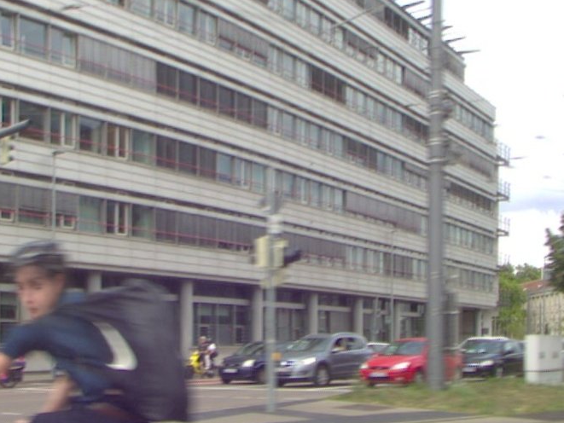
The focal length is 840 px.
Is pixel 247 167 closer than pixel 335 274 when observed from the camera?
Yes

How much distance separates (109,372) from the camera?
312cm

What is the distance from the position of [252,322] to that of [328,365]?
20.2m

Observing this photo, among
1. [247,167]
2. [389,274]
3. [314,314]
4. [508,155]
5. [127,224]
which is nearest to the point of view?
[127,224]

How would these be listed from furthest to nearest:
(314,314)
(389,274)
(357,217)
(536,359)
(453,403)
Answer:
(389,274), (357,217), (314,314), (536,359), (453,403)

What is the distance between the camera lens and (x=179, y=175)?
39.9 m

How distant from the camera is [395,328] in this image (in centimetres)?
6032

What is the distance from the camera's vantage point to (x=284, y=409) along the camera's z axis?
54.7 ft

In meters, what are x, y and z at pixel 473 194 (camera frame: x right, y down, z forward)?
(16.19, -1.20, 74.53)

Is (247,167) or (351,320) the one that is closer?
(247,167)

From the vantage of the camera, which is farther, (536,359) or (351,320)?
(351,320)

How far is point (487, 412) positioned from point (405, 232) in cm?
4337

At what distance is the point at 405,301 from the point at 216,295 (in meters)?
21.6

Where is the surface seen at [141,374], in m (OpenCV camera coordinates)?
(-0.53, 0.59, 3.10)

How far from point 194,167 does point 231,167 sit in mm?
3079

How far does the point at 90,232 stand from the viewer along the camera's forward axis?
35286 millimetres

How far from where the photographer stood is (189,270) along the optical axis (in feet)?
131

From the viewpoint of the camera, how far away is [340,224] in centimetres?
5280

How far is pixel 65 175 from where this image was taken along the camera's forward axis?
34.3 metres

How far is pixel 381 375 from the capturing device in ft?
78.4

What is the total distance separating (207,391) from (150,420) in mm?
233

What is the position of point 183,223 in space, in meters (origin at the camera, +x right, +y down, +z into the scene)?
(-4.70, 0.52, 40.11)

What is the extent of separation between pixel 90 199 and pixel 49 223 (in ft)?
9.31
